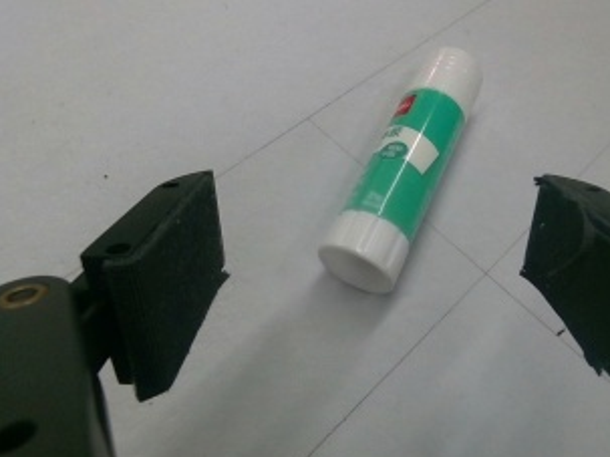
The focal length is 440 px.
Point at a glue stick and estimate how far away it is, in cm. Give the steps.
Location: (405, 170)
Opposite edges: (374, 151), (437, 183)
Size in pixels = sqrt((437 - 374)^2 + (183 - 151)^2) = 71 px
Actual size: about 2.3 cm
Distance from the camera = focal length * actual size / size in pixels = 440 * 2.3 / 71 = 14.3 cm
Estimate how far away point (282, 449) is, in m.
0.119
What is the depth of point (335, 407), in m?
0.125
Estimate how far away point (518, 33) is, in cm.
20.7
